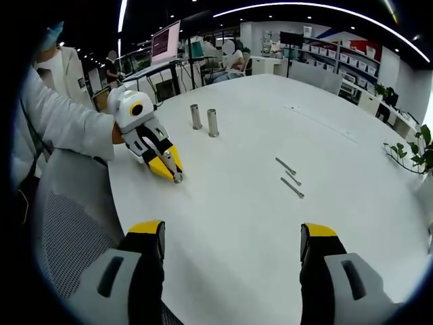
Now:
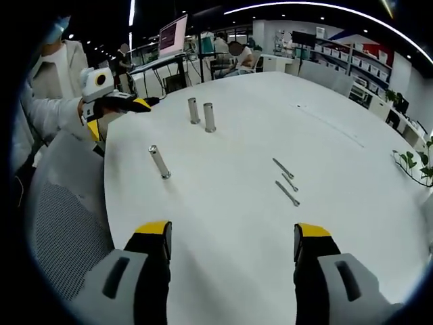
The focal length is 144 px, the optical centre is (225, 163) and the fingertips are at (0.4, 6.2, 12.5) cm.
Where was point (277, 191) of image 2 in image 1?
[283, 186]
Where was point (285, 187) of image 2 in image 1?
[290, 182]
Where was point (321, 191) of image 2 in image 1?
[321, 184]
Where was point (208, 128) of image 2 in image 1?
[212, 133]
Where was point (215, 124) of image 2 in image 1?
[218, 129]
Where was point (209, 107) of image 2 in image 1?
[212, 113]
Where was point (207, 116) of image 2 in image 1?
[210, 121]
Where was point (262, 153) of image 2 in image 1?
[263, 154]
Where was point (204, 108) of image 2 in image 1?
[208, 114]
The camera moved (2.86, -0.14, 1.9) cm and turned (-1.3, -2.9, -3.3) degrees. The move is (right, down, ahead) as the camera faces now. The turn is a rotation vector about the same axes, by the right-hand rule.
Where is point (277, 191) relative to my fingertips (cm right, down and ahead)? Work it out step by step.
In image 1: (283, 186)
Lens distortion: too large to triangulate
Depth by eye ≈ 20.4 cm
Right of the camera ≈ 7.9 cm
Down from the camera ≈ 4.1 cm
Offset = (right, down, depth) - fingertips = (7.9, 4.1, 20.4) - (0.4, 6.2, 12.5) = (7.5, -2.1, 7.9) cm
Is that point where the fingertips would close? no
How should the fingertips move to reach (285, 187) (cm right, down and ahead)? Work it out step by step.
In image 1: (290, 182)
Lens distortion: small
Without the rotation = (290, 182) rotated by (1.3, 2.9, 3.3) degrees = (298, 183)
Shift in x = 298 - 285 = 13 px
Pixels from centre = 298 - 225 = 73 px
Depth = (focal length * move right - pixels from centre * move ahead) / shift = (144 * 2.86 - 73 * 1.9) / 13 = (411.84 - 138.7) / 13 = 273.14 / 13 = 21.0 cm
Right of the camera ≈ 9.6 cm
Down from the camera ≈ 3.8 cm
Offset = (right, down, depth) - fingertips = (9.6, 3.8, 21.0) - (0.4, 6.2, 12.5) = (9.2, -2.4, 8.5) cm
Is that point where the fingertips would close? no
